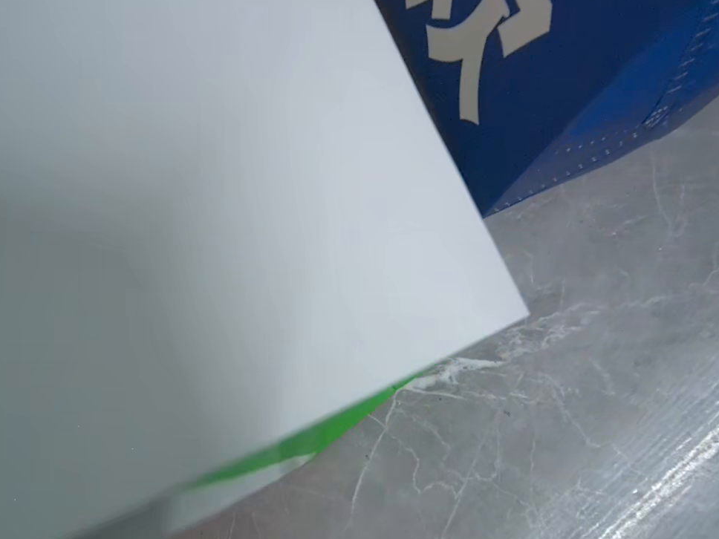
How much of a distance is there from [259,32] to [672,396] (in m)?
0.25

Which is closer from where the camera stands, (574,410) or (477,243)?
(477,243)

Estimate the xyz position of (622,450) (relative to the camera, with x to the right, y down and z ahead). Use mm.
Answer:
(125, 83, 241)

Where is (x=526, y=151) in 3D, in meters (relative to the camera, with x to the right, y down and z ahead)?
(0.059, -0.038, 0.189)

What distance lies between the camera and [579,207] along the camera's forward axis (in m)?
0.27

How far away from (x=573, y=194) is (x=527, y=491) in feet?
0.47

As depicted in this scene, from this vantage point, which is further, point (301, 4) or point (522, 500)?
point (522, 500)

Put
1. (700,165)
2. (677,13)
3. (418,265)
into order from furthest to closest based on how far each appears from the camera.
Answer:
(700,165) > (677,13) > (418,265)

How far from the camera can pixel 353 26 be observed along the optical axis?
11.0 centimetres

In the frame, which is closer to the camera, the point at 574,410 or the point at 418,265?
the point at 418,265

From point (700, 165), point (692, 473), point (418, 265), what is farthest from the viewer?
point (700, 165)

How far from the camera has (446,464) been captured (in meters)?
0.25

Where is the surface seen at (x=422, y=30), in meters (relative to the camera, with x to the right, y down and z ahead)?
(0.025, -0.092, 0.224)

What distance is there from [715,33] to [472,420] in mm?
171

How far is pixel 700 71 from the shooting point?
0.600 ft

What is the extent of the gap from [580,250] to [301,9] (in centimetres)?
20.7

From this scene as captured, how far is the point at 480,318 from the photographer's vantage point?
3.91 inches

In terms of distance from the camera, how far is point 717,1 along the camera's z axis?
139 mm

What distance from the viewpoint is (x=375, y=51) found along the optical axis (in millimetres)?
112

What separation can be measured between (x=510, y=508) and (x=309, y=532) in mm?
104

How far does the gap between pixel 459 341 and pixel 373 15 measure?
71 mm

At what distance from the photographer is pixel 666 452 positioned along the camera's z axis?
0.24m

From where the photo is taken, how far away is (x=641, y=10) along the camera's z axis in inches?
5.73
